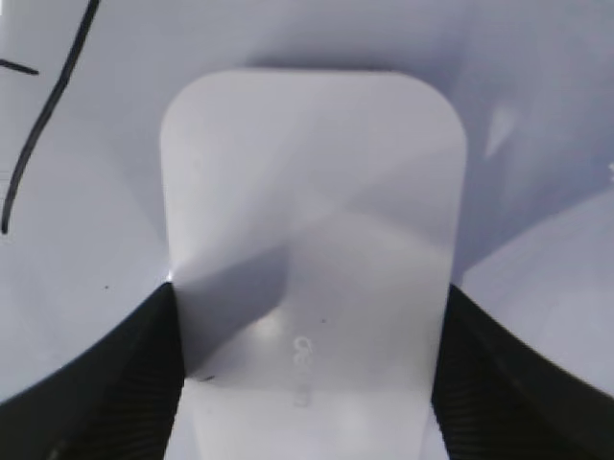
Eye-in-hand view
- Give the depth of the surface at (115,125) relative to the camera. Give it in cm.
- 13.3 cm
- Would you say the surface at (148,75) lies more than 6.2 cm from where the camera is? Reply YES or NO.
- YES
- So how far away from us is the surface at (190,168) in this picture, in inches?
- 3.8 in
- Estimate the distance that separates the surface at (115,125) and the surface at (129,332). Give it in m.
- 0.066 m
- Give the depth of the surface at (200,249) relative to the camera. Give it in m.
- 0.103 m
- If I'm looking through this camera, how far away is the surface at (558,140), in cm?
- 12.9 cm
